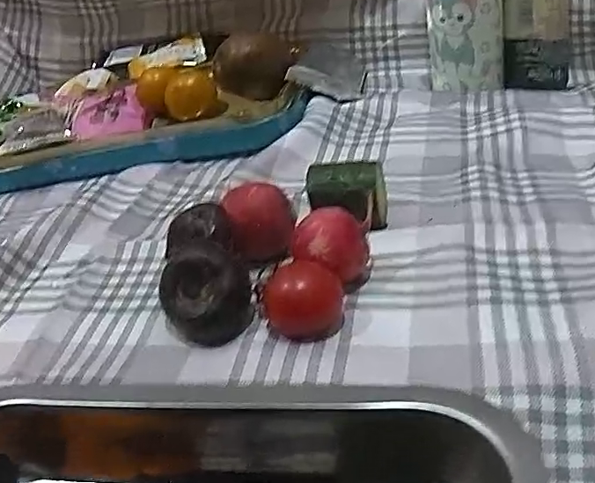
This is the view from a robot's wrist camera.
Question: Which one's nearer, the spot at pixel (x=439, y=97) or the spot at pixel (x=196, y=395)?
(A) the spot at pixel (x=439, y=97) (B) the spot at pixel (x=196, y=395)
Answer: B

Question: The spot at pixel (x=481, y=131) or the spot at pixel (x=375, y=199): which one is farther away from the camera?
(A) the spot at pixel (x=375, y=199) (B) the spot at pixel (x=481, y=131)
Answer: B

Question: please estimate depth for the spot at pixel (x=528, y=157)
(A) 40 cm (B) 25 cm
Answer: A

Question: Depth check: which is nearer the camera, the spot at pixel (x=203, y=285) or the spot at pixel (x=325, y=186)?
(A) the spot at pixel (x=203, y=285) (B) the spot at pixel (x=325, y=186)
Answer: A

